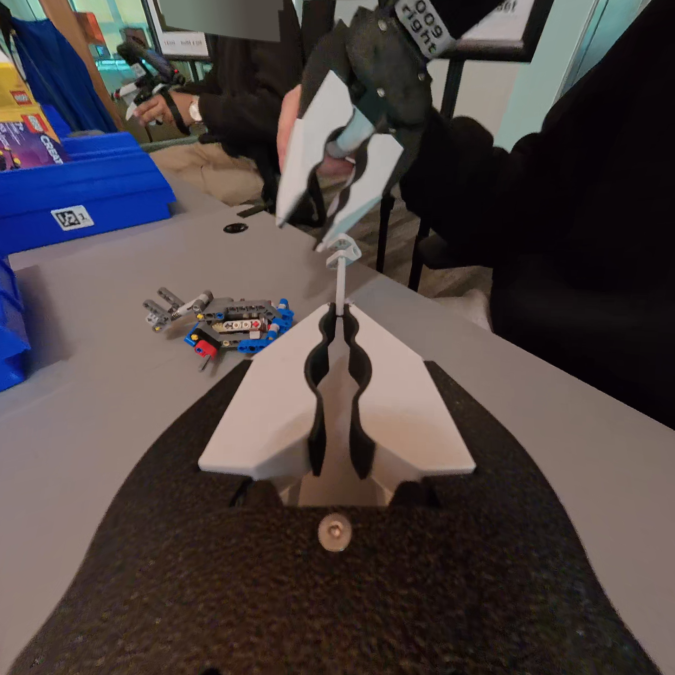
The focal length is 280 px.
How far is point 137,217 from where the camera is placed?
482 mm

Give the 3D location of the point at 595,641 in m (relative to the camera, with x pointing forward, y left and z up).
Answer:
(0.041, -0.037, -0.044)

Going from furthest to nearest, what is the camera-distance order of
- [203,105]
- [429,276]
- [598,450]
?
[429,276] > [203,105] > [598,450]

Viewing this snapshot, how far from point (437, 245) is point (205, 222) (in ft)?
1.144

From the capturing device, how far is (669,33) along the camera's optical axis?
179mm

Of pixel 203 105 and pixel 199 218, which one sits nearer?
pixel 199 218

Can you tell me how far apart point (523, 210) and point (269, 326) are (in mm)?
289

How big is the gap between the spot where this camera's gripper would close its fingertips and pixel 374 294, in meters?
0.150

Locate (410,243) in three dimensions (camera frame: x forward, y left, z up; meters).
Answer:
(1.954, -0.506, 0.651)

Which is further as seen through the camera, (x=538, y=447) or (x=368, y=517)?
(x=538, y=447)

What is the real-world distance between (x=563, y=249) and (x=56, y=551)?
41.0cm

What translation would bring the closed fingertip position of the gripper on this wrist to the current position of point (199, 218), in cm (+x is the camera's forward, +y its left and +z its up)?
(27.9, 21.0, 16.6)

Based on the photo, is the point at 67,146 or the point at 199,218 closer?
the point at 199,218

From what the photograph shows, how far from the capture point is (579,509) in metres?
0.153

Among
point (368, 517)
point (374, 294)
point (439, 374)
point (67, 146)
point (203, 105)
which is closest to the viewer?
point (368, 517)

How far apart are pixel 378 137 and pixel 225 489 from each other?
22.8 centimetres

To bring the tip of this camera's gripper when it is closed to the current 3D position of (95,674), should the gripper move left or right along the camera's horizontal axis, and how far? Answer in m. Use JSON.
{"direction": "left", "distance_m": 0.031}

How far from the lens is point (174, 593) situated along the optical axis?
0.141 ft

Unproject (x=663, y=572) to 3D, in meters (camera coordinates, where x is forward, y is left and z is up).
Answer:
(0.134, -0.155, -0.111)

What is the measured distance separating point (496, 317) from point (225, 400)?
0.314m

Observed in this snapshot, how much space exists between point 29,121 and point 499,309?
650 mm

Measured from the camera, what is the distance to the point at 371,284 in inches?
11.99

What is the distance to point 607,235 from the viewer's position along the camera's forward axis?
21.6 centimetres

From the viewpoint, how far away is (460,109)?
2117 millimetres

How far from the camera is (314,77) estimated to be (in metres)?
0.177

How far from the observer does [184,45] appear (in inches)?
39.52

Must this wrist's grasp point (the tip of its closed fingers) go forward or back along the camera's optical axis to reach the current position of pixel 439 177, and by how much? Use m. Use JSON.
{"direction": "forward", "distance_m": 0.152}
